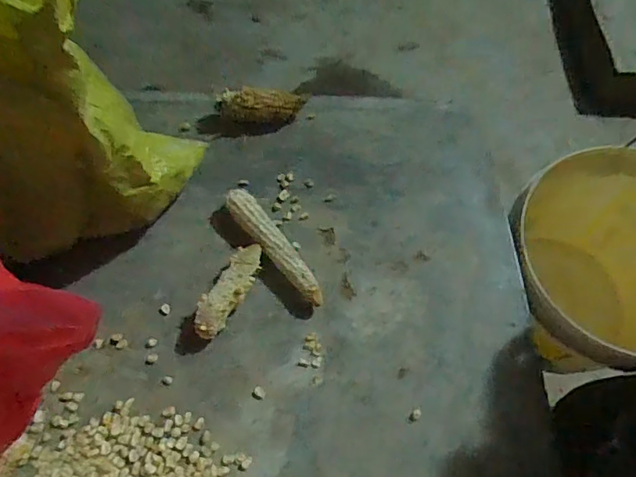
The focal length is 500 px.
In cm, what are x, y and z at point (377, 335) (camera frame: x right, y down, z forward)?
(6.2, 10.1, 51.6)

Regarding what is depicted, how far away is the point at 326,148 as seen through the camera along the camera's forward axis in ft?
2.156

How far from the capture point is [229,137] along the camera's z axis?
2.203 ft

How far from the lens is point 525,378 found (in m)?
0.498

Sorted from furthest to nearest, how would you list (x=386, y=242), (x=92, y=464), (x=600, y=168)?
(x=600, y=168)
(x=386, y=242)
(x=92, y=464)

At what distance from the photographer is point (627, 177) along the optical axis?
2.187 ft

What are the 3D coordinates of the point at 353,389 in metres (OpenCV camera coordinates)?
(0.034, 0.148, 0.488)

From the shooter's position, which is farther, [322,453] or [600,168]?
[600,168]

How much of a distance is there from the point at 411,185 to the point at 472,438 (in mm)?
303

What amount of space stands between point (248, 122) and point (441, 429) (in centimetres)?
44.4

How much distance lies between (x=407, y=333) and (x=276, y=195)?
0.236 meters

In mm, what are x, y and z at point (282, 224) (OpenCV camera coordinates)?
(-42, -17, 592)

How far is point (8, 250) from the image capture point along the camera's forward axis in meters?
0.515

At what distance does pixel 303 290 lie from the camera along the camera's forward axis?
0.534 metres

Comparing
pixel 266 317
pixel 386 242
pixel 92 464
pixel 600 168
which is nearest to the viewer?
pixel 92 464

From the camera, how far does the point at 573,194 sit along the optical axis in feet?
2.351

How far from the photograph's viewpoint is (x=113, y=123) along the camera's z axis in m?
0.467

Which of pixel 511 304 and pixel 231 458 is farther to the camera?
pixel 511 304

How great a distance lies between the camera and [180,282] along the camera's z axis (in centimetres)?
56.0

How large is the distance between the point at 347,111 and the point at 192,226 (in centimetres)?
26.6

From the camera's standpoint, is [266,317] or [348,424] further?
[266,317]

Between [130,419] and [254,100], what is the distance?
409 mm

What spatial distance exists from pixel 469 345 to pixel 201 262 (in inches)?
12.18
